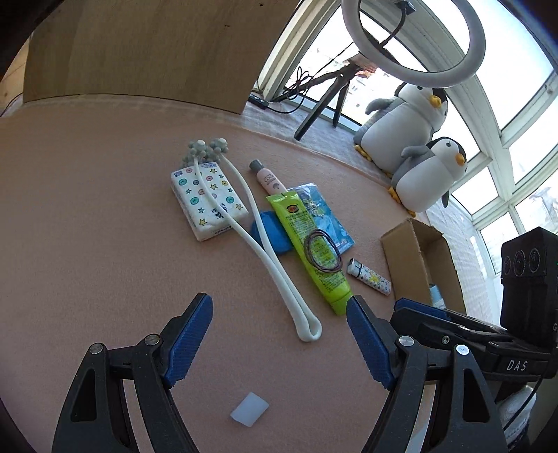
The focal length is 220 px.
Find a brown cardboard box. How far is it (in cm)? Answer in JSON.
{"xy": [415, 249], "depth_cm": 26.3}
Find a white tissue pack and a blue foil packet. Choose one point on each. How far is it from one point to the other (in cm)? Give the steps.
White tissue pack: pixel (206, 221), depth ≈ 18.3 cm
Blue foil packet: pixel (309, 192), depth ≈ 29.5 cm
Gap across the image ≈ 11.7 cm
Depth gap = 29.5 - 18.3 = 11.2 cm
Distance = √(gap across the image² + depth gap²) = √(11.7² + 11.2²) = 16.2 cm
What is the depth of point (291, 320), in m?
0.202
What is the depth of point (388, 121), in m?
0.406
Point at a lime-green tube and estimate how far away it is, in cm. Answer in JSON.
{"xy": [295, 219], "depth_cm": 23.6}
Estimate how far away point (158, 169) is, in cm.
21.1
